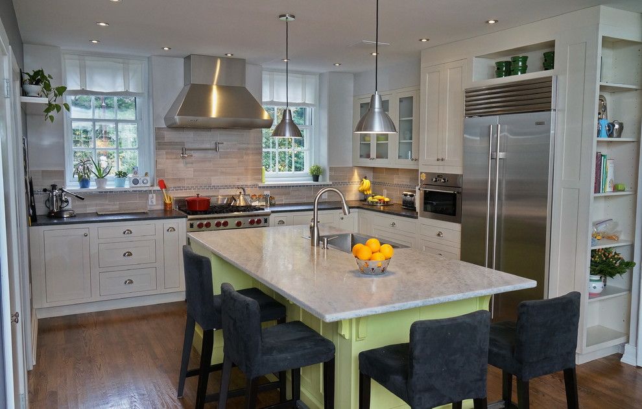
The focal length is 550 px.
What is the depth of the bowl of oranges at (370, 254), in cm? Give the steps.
Edge pixels: (352, 253), (394, 253)
Real size ≈ 22.6 cm
Size in pixels = 394 - 352 = 42 px
Depth = focal length · real size / size in pixels = 550 · 22.6 / 42 = 296.0 cm
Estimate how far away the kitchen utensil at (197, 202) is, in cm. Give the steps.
Edge pixels: (185, 202), (210, 202)
Real size ≈ 27.0 cm
Size in pixels = 210 - 185 = 25 px
Depth = focal length · real size / size in pixels = 550 · 27.0 / 25 = 594.0 cm
